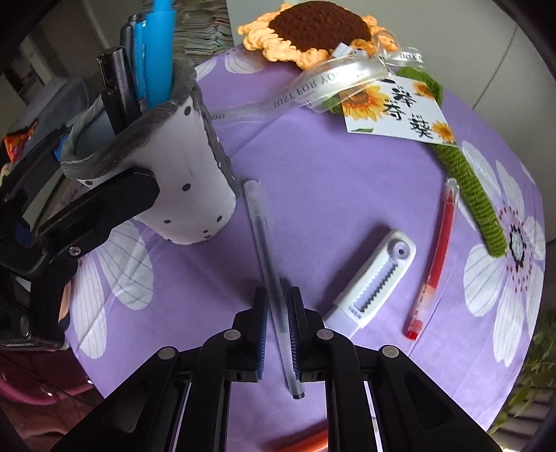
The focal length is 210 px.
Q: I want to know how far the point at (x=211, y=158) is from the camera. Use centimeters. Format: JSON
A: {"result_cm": 9.3}
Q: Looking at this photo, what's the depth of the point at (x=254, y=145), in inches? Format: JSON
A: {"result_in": 6.4}
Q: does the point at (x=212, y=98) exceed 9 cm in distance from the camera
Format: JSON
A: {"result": true}
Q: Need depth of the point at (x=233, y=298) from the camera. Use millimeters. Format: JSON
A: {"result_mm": 128}
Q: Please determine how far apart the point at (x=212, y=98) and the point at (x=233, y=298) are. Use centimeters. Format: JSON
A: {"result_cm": 20.2}
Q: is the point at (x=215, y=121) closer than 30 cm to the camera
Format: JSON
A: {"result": true}
